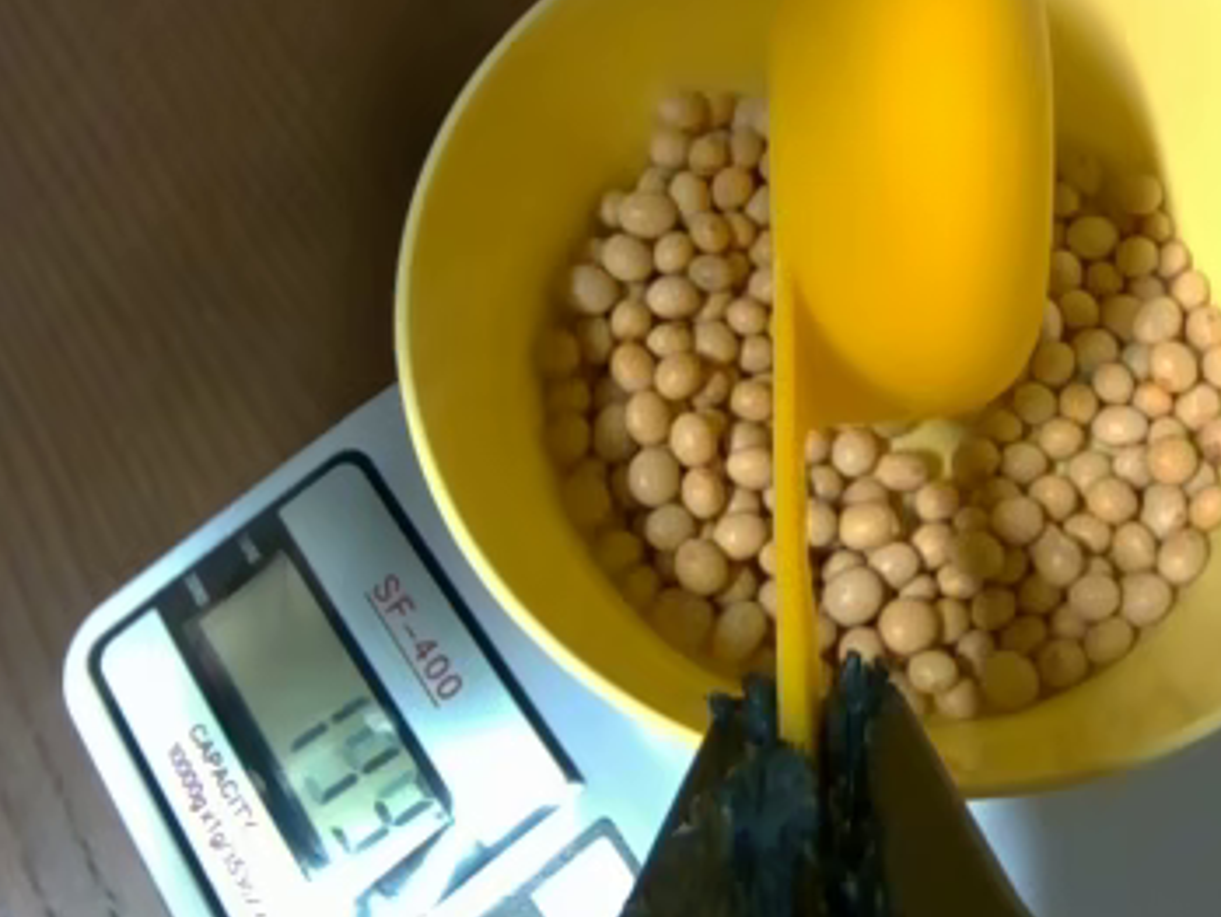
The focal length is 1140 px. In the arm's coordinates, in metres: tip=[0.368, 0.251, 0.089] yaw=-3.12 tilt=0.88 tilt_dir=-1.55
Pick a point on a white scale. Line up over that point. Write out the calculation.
White scale: pixel (390, 799)
Spot straight below the gripper: (778, 867)
Error right in the picture ≈ -0.058 m
Error up in the picture ≈ 0.007 m
Picture right, in the arm's axes = (cos(yaw), sin(yaw)) = (cos(-3.12), sin(-3.12)) = (-1.000, -0.022)
Picture up, in the arm's axes = (-sin(yaw), cos(yaw)) = (0.022, -1.000)
Move = error right × picture right + error up × picture up = -0.058 × (-1.000, -0.022) + 0.007 × (0.022, -1.000) = (0.058, -0.006) m
New position = tip + move = (0.368, 0.251) + (0.058, -0.006) = (0.426, 0.245) m
Length of the move = √(0.058² + (-0.006)²) = 0.058 m
Lined up already (within 0.02 m)? 0.058 ≥ 0.02, so no
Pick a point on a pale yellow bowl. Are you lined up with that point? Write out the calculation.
Pale yellow bowl: pixel (1215, 89)
Spot straight below the gripper: (778, 867)
Error right in the picture ≈ 0.059 m
Error up in the picture ≈ 0.094 m
Picture right, in the arm's axes = (cos(yaw), sin(yaw)) = (cos(-3.12), sin(-3.12)) = (-1.000, -0.022)
Picture up, in the arm's axes = (-sin(yaw), cos(yaw)) = (0.022, -1.000)
Move = error right × picture right + error up × picture up = 0.059 × (-1.000, -0.022) + 0.094 × (0.022, -1.000) = (-0.057, -0.095) m
New position = tip + move = (0.368, 0.251) + (-0.057, -0.095) = (0.311, 0.156) m
Length of the move = √((-0.057)² + (-0.095)²) = 0.111 m
Lined up (within 0.02 m)? 0.111 ≥ 0.02, so no
